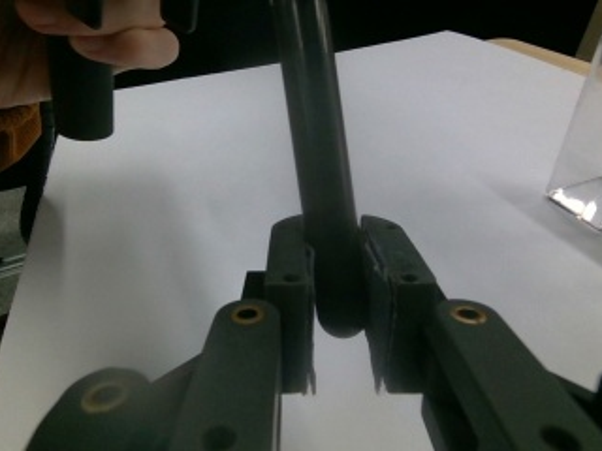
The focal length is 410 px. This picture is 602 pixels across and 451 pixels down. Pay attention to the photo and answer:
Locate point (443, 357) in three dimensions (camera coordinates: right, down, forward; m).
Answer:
(0.022, 0.020, 0.062)

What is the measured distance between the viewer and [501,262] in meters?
0.218

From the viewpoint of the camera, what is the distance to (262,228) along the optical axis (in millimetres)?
255

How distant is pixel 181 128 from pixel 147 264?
18.0cm

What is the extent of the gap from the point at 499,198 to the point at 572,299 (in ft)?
0.278

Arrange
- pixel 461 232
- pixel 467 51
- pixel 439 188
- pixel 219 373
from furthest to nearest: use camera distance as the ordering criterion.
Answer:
pixel 467 51 → pixel 439 188 → pixel 461 232 → pixel 219 373

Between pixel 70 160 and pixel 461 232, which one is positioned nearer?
pixel 461 232

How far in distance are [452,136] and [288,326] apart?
0.976 ft

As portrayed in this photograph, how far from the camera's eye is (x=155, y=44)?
15.9 centimetres

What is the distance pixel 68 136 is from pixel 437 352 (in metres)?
0.176

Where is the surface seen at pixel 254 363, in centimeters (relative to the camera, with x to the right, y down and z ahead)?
(-0.6, 1.9, 5.7)

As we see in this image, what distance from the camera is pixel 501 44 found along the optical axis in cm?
56.3

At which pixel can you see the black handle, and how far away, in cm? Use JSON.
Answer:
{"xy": [326, 153], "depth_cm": 8.2}

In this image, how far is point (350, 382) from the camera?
171mm

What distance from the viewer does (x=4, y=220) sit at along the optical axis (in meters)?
1.418

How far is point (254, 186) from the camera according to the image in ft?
0.956

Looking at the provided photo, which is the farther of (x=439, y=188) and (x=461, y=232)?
(x=439, y=188)

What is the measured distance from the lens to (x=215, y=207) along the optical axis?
0.903 feet
